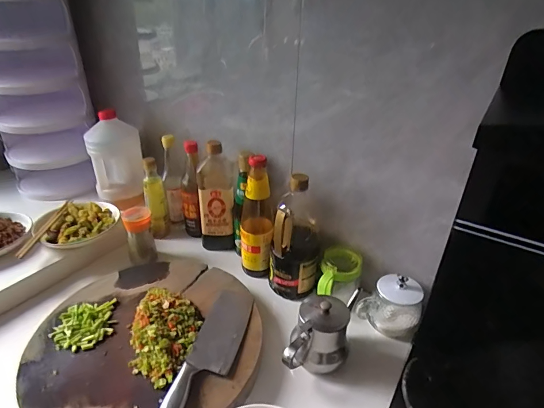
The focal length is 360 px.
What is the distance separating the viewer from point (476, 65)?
506mm

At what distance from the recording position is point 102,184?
3.226 feet

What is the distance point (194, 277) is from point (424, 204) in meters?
0.470

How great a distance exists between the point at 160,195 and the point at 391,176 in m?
0.537

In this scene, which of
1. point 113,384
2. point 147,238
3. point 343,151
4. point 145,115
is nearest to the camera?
point 113,384

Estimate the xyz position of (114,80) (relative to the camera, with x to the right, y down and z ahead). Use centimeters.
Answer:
(-40.6, -31.9, 92.7)

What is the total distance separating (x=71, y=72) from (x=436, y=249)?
963mm

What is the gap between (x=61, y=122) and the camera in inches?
37.12

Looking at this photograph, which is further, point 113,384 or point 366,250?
point 366,250

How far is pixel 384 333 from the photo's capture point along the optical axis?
67.8 cm

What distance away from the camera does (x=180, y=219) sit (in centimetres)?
97.3

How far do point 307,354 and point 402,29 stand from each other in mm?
531

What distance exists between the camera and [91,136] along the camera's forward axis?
861 millimetres

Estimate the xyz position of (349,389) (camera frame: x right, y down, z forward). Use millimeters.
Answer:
(127, 305, 590)

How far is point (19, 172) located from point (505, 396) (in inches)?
47.19

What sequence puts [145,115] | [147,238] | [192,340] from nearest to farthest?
1. [192,340]
2. [147,238]
3. [145,115]

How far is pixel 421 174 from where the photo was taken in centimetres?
62.0

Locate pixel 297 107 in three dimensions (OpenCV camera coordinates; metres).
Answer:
(0.049, -0.187, 0.698)

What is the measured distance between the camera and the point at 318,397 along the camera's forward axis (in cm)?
57.5

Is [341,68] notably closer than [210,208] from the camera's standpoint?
Yes

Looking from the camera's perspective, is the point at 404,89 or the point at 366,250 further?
the point at 366,250

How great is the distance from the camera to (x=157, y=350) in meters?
0.563

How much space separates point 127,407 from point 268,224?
39.9 centimetres
